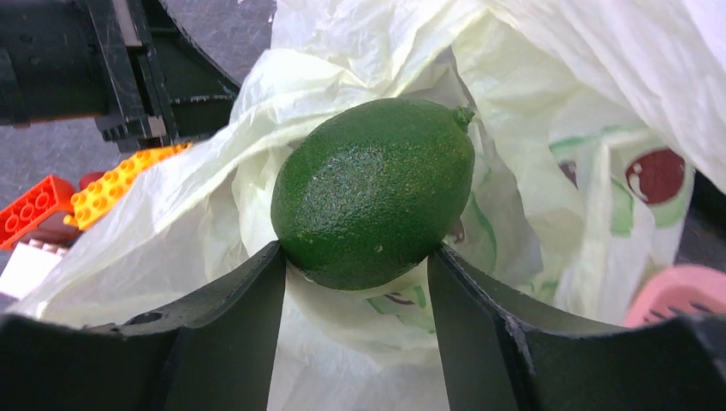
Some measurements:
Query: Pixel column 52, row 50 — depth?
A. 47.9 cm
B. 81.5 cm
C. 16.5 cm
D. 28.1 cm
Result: C. 16.5 cm
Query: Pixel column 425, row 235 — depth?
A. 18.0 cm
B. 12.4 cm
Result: B. 12.4 cm
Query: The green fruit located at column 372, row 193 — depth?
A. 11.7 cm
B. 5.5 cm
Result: A. 11.7 cm
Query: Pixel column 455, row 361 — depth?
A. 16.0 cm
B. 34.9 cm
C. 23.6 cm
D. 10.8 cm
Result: D. 10.8 cm
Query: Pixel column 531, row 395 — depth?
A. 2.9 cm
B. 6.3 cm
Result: B. 6.3 cm
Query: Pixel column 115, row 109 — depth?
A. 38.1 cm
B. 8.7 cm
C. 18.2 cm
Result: C. 18.2 cm
